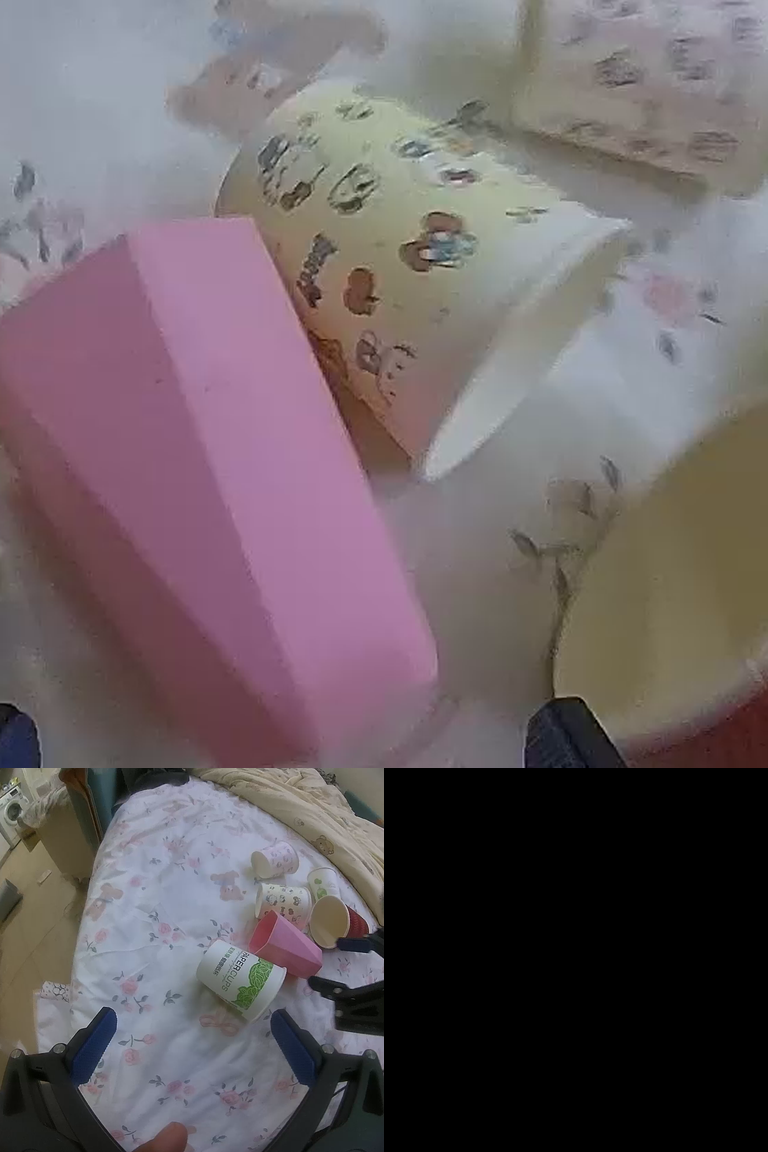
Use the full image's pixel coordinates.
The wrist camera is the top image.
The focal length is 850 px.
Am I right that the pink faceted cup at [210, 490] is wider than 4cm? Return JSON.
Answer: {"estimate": true}
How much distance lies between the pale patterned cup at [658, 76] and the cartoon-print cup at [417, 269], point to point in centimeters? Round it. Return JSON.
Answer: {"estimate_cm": 10}
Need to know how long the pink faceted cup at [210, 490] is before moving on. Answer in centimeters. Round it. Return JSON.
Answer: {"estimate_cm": 9}
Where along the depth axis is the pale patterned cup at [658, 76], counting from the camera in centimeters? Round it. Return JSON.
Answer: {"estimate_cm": 18}
